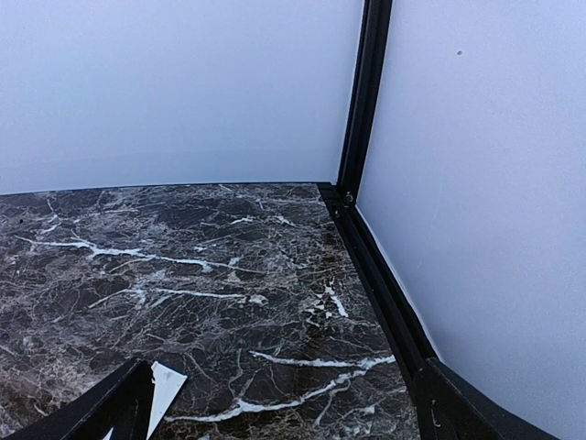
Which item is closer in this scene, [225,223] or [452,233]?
[452,233]

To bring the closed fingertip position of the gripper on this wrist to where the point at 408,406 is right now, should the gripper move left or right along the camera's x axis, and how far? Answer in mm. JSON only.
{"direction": "right", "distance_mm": 93}

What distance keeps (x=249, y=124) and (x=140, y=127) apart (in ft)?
0.532

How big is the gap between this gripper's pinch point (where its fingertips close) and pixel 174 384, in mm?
147

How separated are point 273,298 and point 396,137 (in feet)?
0.817

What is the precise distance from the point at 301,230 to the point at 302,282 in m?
0.086

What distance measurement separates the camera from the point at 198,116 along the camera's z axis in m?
0.422

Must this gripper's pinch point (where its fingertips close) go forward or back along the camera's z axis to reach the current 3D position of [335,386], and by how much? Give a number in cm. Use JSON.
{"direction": "forward", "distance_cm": 11.8}

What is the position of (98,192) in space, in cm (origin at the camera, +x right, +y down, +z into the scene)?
(-27.2, -4.1, 40.4)

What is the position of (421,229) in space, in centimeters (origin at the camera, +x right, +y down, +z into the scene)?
(15.0, 1.0, 32.1)

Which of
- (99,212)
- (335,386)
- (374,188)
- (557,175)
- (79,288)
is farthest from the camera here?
(374,188)

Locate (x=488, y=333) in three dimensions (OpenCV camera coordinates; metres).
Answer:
(0.168, 0.092, 0.209)

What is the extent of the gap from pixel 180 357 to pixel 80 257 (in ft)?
0.579

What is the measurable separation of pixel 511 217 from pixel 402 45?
0.262 m

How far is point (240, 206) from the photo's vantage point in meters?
0.402

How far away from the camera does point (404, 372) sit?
0.221 m

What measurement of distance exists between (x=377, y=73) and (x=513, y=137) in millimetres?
258

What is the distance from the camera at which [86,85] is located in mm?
359

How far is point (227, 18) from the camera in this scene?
0.352 m

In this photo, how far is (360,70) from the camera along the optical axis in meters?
0.405

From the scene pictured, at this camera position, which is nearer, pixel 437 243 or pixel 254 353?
pixel 254 353

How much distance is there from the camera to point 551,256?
0.157m

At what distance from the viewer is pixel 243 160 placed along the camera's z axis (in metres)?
0.473

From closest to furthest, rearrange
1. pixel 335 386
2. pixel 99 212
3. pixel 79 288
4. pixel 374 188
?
pixel 335 386 → pixel 79 288 → pixel 99 212 → pixel 374 188

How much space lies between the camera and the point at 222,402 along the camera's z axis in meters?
0.193

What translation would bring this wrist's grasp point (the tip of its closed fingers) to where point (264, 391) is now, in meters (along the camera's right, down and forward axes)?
(-0.015, 0.072, 0.110)

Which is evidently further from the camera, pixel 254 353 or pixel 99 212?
pixel 99 212
